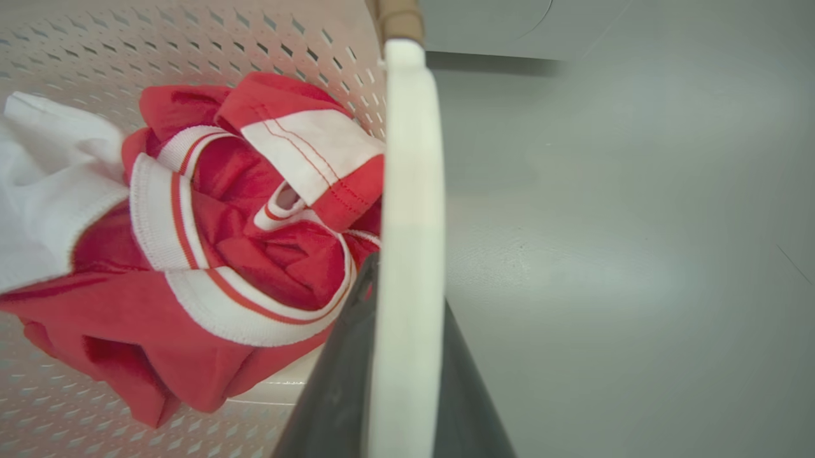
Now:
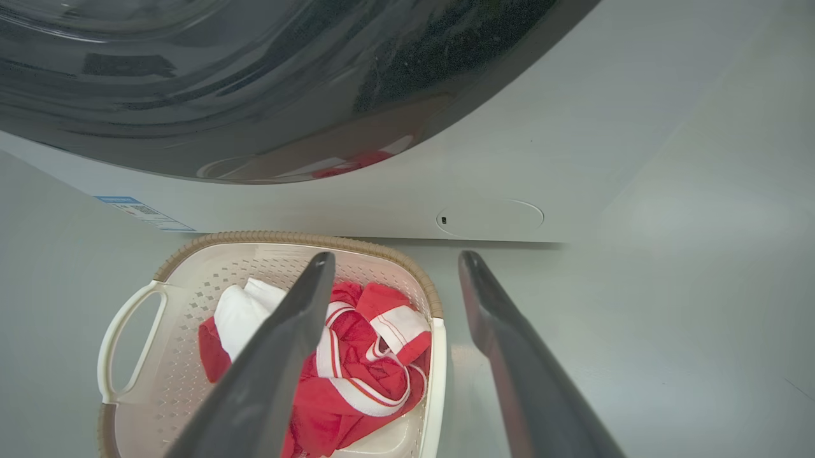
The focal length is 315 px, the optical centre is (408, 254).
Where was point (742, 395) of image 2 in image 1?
[749, 235]
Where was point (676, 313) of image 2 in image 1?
[697, 136]
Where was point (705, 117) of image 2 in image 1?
out of view
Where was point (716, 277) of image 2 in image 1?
[757, 92]
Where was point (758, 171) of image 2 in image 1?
out of view
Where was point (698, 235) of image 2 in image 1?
[748, 35]
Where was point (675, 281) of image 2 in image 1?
[705, 94]
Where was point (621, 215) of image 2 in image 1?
out of view
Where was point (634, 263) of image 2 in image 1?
[659, 68]
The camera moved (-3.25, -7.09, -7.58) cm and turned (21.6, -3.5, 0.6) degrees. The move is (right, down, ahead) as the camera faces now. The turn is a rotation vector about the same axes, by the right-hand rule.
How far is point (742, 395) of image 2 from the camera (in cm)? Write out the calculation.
Same point in image 1: (749, 235)
Lens distortion: too large to triangulate
Depth by eye: about 30.3 cm
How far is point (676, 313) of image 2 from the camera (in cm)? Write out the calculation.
Same point in image 1: (697, 136)
Lens distortion: too large to triangulate
Depth by eye: about 34.4 cm
